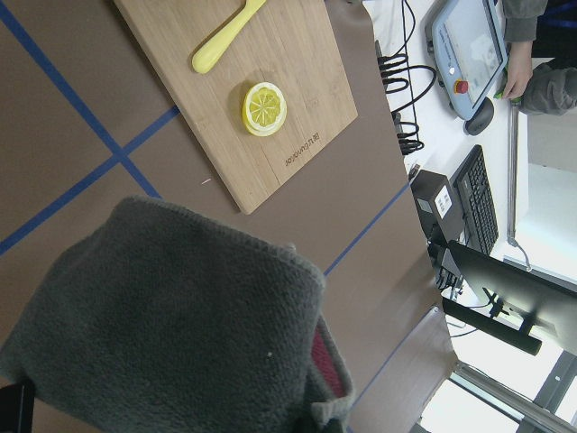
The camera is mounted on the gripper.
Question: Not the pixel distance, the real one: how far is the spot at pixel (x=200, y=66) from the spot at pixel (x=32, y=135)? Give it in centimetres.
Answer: 17.7 centimetres

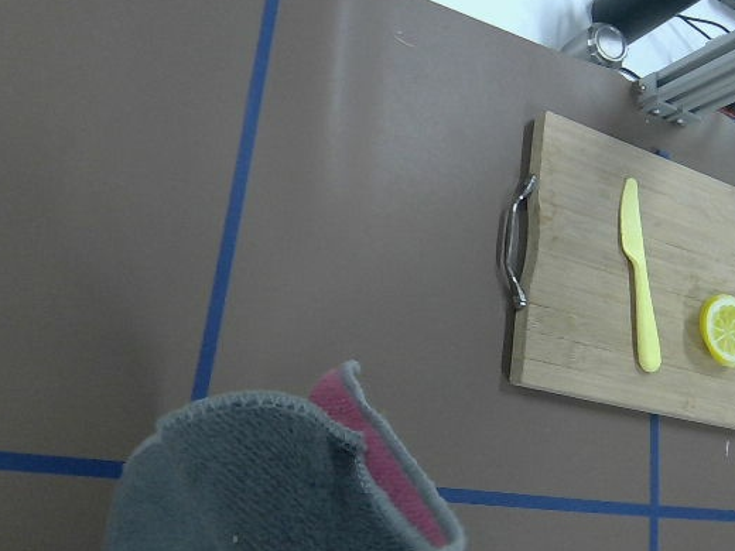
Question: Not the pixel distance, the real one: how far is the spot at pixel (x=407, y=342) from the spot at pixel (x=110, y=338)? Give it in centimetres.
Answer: 20.7 centimetres

